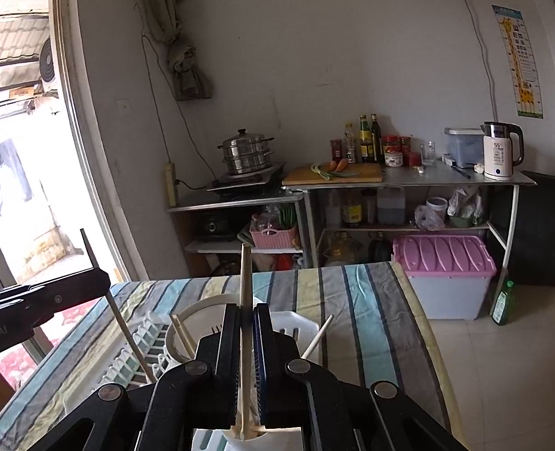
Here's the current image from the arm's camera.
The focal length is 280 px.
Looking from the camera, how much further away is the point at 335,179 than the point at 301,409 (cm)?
108 cm

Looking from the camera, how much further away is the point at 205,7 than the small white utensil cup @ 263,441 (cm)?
111 cm

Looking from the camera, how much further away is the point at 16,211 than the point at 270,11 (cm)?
53 cm

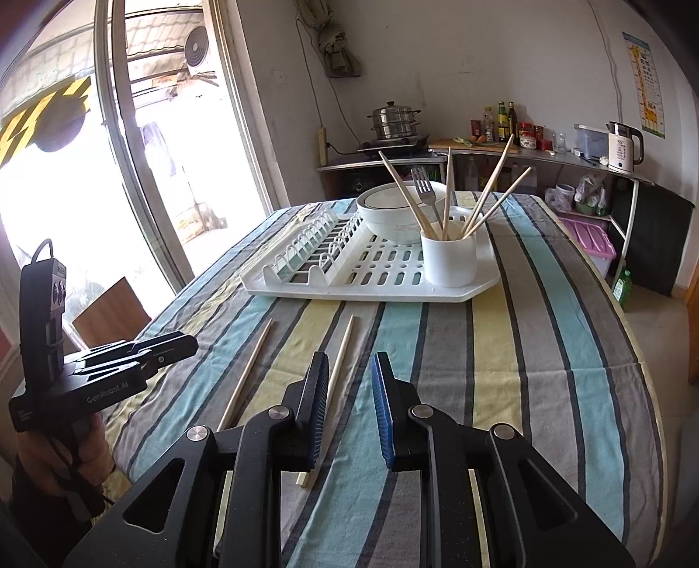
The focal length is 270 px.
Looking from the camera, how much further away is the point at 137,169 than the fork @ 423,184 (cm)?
38 cm

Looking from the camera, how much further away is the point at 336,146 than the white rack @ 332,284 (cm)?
113 cm

